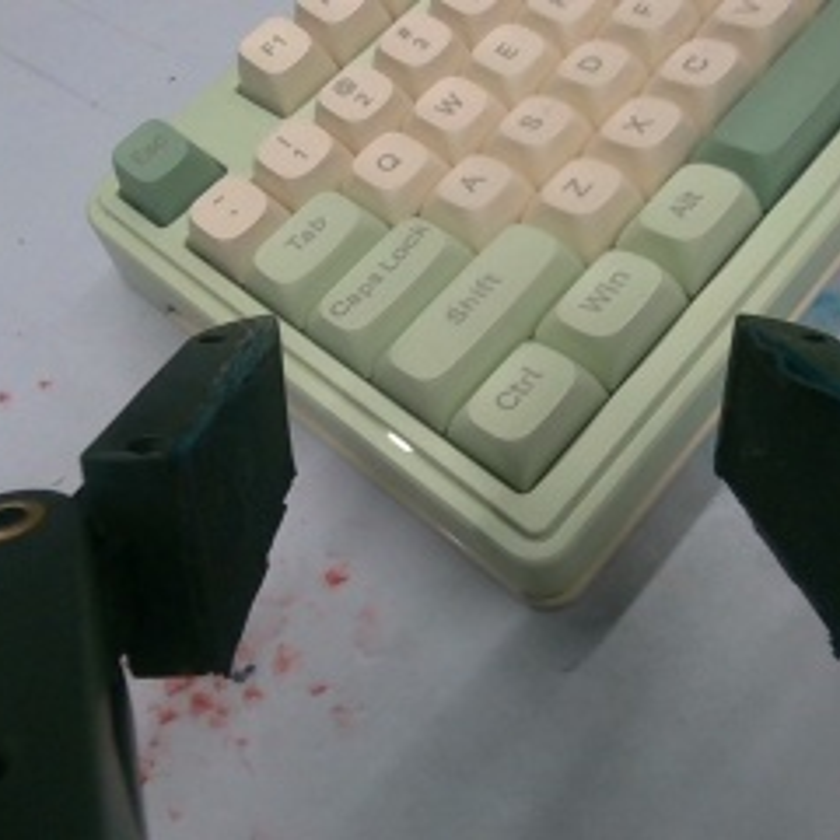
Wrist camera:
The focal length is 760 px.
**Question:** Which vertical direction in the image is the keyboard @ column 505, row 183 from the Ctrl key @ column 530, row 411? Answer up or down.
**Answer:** up

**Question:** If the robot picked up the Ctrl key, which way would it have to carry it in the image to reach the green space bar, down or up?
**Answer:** up

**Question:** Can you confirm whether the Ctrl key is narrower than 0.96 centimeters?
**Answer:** no

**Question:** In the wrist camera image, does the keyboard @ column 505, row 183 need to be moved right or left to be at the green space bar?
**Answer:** right

